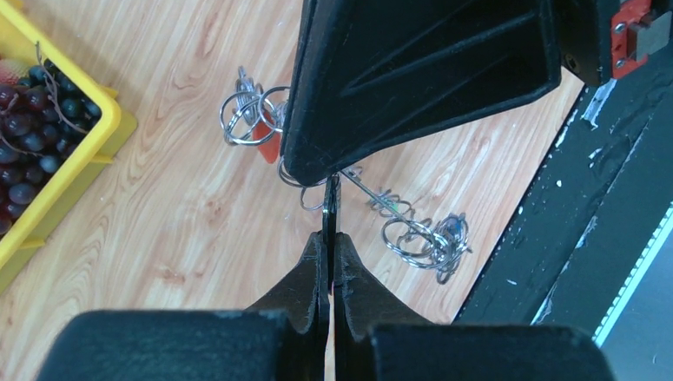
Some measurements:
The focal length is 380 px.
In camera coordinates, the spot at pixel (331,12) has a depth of 0.080 m.
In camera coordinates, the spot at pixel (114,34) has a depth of 0.410 m.
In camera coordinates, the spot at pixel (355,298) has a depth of 0.084 m.
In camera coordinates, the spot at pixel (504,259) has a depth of 0.369 m.
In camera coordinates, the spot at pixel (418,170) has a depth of 0.378 m.
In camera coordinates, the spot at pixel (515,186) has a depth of 0.368 m.
